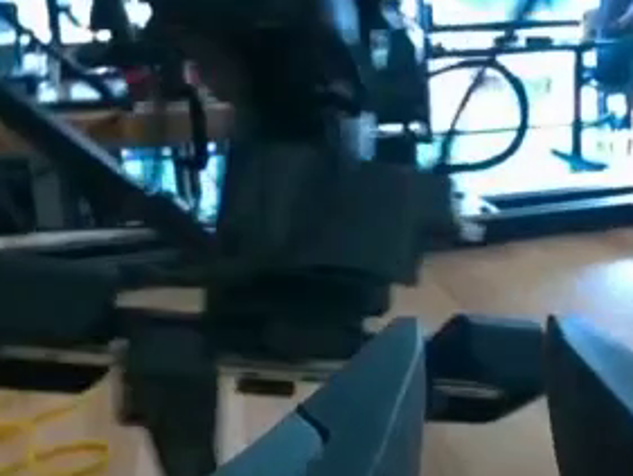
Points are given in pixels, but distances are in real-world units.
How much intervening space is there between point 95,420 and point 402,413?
12.10 inches

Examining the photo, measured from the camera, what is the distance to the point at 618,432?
72mm

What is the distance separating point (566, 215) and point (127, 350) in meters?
0.423

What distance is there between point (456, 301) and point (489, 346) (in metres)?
0.207

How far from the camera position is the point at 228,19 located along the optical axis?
0.217 meters

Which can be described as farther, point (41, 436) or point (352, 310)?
point (41, 436)

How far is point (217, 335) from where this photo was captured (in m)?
0.237

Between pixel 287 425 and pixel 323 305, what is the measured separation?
16.7cm

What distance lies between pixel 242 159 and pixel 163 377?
7.4 cm

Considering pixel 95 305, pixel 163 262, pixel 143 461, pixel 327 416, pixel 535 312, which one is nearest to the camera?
pixel 327 416

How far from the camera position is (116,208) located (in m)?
0.513

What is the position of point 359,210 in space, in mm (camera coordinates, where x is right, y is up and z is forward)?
(13, 8, 221)

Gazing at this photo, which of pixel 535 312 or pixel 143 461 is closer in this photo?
pixel 143 461

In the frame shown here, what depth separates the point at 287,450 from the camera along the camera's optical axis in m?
0.068

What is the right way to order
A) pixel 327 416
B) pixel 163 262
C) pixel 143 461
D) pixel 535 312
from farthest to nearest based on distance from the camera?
pixel 163 262 → pixel 535 312 → pixel 143 461 → pixel 327 416

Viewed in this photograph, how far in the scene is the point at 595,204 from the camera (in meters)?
0.573

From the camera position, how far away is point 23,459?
0.333 metres

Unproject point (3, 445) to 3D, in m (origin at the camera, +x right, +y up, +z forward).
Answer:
(-0.135, -0.091, 0.345)

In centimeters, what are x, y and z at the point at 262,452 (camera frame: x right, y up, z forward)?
(-0.5, -1.9, 6.8)

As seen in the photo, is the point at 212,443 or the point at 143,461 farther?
the point at 143,461

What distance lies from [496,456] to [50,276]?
0.182 metres

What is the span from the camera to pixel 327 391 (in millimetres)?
81

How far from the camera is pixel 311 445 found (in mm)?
69
